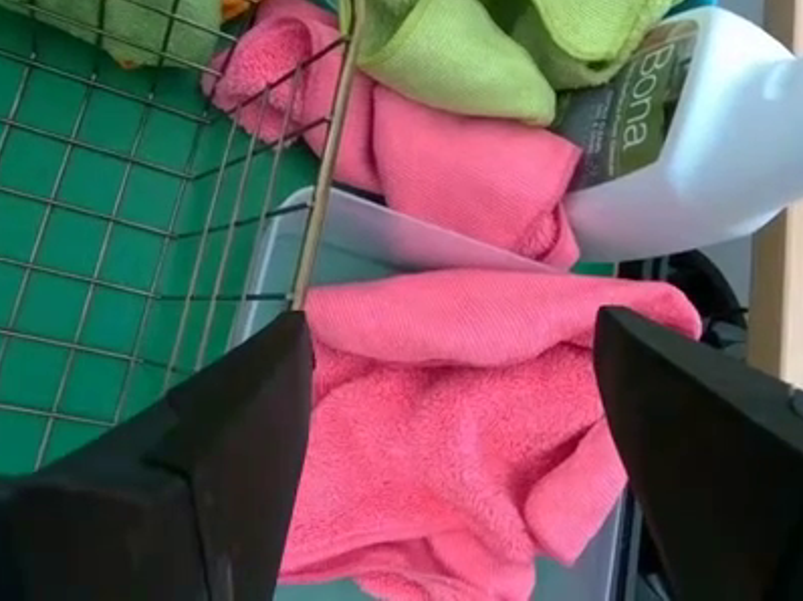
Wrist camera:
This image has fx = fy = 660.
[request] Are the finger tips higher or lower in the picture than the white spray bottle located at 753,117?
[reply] In the picture, the finger tips appear lower than the white spray bottle located at 753,117.
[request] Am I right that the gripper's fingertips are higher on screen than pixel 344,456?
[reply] Yes.
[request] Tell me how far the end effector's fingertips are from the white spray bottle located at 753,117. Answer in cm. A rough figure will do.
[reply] Around 20 cm, I'd say.
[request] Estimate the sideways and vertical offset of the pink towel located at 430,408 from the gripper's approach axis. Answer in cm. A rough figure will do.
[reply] You'd move 1 cm to the right and 12 cm down.
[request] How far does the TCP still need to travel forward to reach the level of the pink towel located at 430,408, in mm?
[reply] 147 mm from the fingertips.
